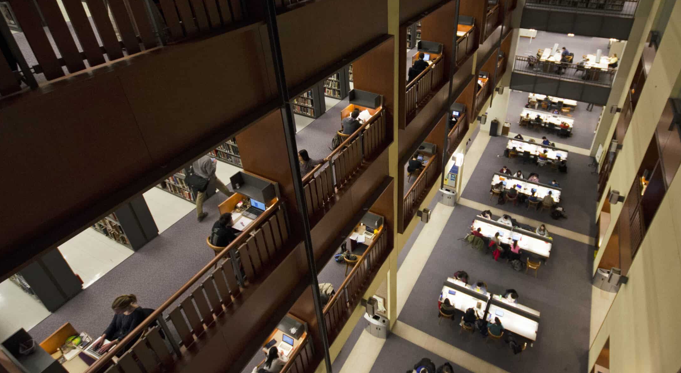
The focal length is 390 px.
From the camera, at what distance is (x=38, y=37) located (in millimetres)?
2674

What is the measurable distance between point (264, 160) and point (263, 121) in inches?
23.7

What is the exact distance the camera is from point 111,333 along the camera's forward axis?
20.9ft

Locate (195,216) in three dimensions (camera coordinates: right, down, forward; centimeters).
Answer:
(-434, 89, 1191)

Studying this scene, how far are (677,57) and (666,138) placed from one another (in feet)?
6.21

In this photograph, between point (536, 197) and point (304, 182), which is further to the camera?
point (536, 197)

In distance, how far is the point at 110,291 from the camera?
9.66 meters

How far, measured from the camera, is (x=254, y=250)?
4.98 m

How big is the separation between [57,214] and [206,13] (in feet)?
6.95

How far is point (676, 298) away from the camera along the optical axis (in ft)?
16.6

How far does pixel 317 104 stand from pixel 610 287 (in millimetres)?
12400

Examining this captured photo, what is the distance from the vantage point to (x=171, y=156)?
12.0 ft

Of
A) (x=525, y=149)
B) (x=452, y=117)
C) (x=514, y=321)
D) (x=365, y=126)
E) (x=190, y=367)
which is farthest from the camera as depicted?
(x=525, y=149)

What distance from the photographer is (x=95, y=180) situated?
3.14 metres

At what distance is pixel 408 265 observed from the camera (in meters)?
12.6

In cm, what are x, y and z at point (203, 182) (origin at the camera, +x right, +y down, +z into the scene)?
(-378, -12, 1096)

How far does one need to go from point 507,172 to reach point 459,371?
27.8 ft

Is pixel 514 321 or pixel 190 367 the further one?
pixel 514 321

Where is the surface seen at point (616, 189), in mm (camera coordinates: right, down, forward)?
(8046, 86, 11214)

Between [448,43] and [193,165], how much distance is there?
735 cm

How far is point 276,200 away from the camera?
554cm

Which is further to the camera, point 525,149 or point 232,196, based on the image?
point 525,149

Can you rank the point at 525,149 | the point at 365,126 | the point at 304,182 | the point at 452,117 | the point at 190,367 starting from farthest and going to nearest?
1. the point at 525,149
2. the point at 452,117
3. the point at 365,126
4. the point at 304,182
5. the point at 190,367
